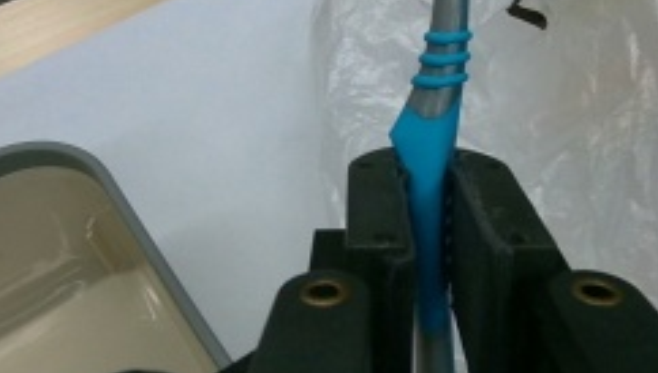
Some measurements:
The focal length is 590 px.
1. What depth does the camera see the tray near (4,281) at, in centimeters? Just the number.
27.7
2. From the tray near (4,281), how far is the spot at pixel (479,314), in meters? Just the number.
0.258
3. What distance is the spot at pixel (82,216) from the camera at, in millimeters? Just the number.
266
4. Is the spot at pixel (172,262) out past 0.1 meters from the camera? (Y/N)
Y
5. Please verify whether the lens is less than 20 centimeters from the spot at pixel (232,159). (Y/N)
N
